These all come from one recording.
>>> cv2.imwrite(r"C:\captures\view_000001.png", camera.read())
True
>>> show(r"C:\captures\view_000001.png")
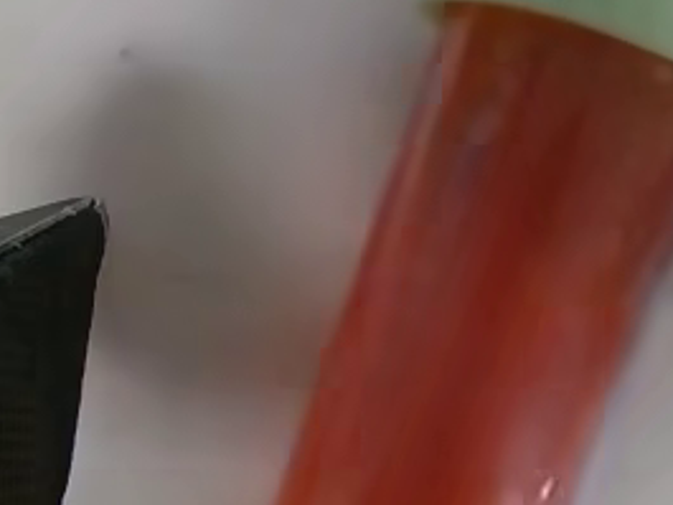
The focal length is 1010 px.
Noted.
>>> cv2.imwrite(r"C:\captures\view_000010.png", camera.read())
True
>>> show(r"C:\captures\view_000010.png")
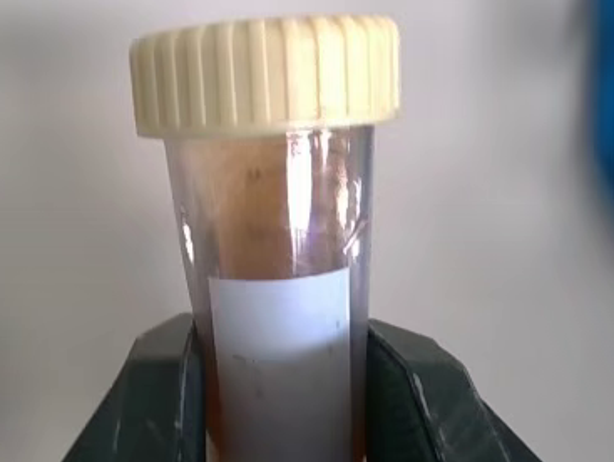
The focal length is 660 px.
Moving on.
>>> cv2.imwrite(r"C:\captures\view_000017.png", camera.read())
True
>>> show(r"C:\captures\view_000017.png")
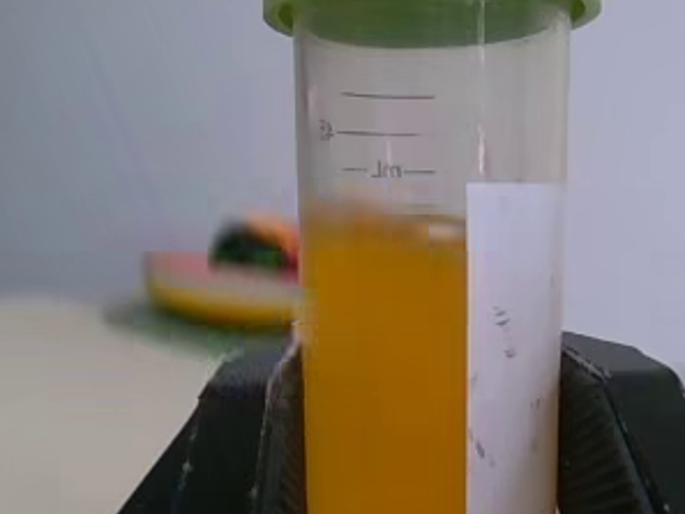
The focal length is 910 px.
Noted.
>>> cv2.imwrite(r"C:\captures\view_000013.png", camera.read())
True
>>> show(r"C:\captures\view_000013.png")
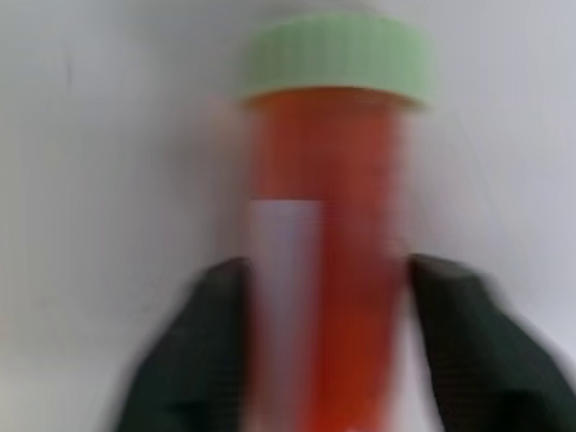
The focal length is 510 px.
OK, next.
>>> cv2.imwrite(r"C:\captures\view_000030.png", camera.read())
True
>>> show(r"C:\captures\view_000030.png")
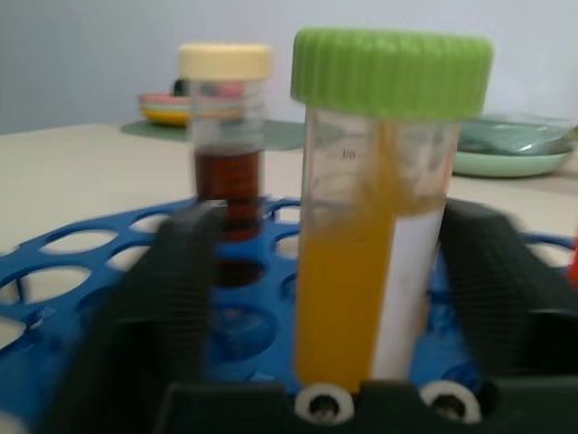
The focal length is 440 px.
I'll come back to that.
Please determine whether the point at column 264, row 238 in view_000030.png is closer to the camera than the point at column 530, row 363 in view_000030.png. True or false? false
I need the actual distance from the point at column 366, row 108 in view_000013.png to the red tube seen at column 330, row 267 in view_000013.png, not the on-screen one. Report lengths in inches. Straight line: 1in.
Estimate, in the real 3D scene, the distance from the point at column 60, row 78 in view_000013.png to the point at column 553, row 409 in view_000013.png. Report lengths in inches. Somewhere around 4in.
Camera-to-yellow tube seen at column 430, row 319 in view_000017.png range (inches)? Somewhere near 3in.
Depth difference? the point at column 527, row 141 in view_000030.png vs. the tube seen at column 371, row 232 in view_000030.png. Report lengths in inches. The point at column 527, row 141 in view_000030.png is farther by 14in.
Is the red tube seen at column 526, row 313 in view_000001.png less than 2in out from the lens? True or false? false
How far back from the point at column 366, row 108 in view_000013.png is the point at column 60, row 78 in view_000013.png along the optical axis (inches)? 1in, approximately.
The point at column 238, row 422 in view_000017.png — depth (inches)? I'd say 3in.
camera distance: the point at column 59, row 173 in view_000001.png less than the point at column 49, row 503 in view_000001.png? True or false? false
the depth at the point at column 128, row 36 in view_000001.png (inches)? Approximately 4in.
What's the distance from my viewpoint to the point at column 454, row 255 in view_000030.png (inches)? It's 3in away.
